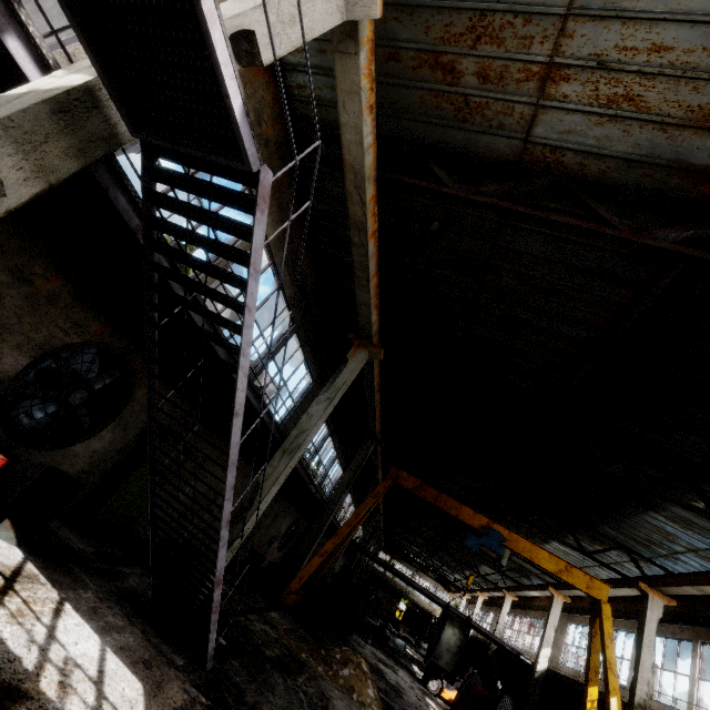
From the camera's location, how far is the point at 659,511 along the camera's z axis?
12.7 m

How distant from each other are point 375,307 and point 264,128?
498cm

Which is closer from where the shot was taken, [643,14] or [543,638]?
[643,14]

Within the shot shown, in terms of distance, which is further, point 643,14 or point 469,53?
point 469,53

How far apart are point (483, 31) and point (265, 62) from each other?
3966 mm

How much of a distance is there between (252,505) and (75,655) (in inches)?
181

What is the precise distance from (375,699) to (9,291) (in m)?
12.1

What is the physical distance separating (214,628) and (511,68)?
32.2 feet

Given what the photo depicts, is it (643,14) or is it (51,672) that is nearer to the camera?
(51,672)

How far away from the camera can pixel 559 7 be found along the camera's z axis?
5.01 m

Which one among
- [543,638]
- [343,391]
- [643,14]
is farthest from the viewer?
[543,638]

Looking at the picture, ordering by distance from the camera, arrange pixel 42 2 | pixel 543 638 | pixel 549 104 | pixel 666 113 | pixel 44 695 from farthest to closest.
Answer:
pixel 42 2
pixel 543 638
pixel 549 104
pixel 666 113
pixel 44 695

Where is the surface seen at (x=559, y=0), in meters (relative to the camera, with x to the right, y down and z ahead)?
(2.86, -4.96, 4.96)

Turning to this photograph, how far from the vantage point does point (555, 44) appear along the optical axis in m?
5.32

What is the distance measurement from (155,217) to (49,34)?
1467mm

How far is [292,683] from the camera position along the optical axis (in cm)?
734

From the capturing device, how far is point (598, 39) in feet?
16.6

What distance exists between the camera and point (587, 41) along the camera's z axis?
5125 millimetres

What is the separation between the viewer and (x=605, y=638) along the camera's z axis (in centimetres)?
1234

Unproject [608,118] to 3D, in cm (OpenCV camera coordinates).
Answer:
(402, -376, 563)

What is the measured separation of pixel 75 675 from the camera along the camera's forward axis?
149 inches

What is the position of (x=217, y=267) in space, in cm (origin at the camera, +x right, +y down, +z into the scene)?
(-114, -72, 296)

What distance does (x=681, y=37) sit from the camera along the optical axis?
466 cm
